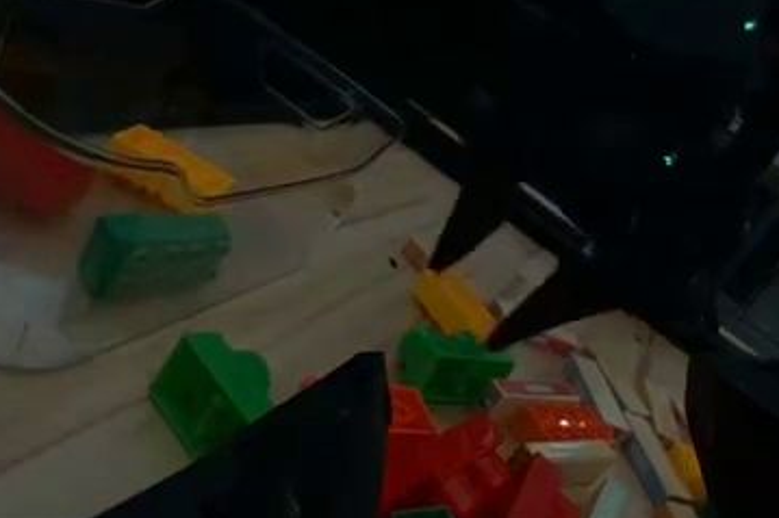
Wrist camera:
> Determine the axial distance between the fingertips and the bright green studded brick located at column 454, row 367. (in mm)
271
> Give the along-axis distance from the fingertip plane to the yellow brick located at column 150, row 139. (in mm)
311
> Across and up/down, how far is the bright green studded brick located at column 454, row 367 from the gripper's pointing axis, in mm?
26 to the left / 141 down
